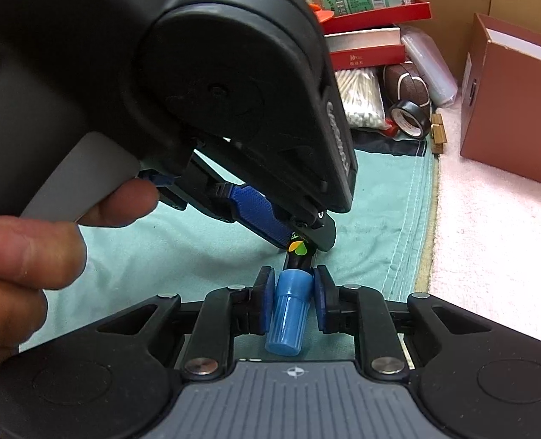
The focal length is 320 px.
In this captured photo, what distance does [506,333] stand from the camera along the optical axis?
5.7cm

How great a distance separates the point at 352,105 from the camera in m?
0.260

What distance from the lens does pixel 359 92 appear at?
0.264 m

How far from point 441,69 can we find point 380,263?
0.272 metres

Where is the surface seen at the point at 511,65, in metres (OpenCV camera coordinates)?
(0.169, -0.108, 0.155)

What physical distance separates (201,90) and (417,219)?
0.542 feet

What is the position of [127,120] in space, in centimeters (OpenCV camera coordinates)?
(-3.4, -2.3, 6.6)

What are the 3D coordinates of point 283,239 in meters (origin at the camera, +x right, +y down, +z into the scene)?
(0.007, 0.011, 0.170)

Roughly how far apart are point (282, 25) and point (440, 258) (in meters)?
0.163

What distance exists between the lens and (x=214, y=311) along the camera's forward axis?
8.3 centimetres

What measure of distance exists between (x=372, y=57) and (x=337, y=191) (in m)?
0.235

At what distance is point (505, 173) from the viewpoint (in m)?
0.213

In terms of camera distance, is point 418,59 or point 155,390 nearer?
point 155,390

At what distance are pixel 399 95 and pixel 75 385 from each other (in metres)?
0.294

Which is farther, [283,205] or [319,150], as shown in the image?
[283,205]

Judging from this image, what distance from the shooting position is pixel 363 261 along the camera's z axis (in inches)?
6.69

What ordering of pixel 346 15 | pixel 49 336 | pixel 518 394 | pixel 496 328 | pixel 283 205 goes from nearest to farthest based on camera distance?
pixel 518 394
pixel 496 328
pixel 283 205
pixel 49 336
pixel 346 15

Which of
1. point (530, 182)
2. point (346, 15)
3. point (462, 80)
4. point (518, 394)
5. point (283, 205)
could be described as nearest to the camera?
point (518, 394)

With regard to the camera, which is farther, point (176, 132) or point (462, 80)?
point (462, 80)

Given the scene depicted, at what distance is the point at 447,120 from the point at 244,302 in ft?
0.973

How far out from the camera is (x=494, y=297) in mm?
138

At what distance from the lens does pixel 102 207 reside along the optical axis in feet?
0.281

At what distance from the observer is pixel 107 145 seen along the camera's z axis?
0.071m
